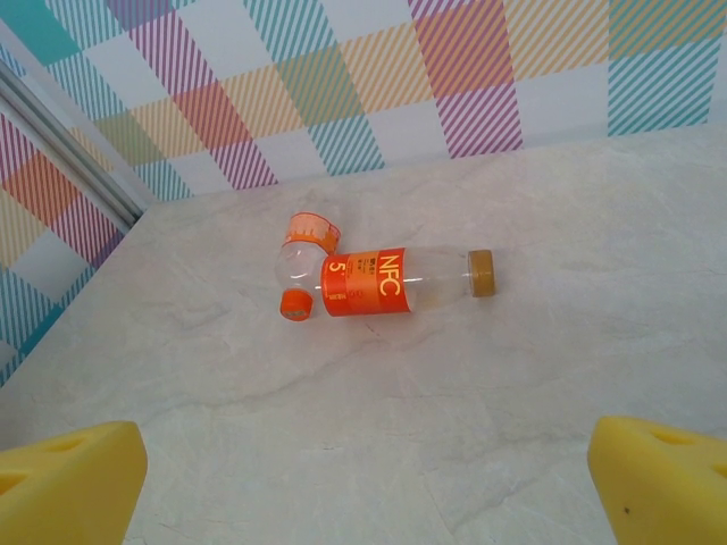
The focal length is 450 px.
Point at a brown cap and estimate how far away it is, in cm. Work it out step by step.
Position in the image: (481, 258)
Edge pixels: (480, 250), (484, 295)
Size in pixels = sqrt((484 - 480)^2 + (295 - 250)^2) = 45 px
True size: about 3.9 cm
Distance = focal length * true size / size in pixels = 450 * 3.9 / 45 = 39.0 cm
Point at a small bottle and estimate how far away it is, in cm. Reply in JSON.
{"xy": [314, 235], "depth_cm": 46.4}
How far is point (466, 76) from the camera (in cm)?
48.0
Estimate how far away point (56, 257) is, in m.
0.722
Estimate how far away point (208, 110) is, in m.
0.609
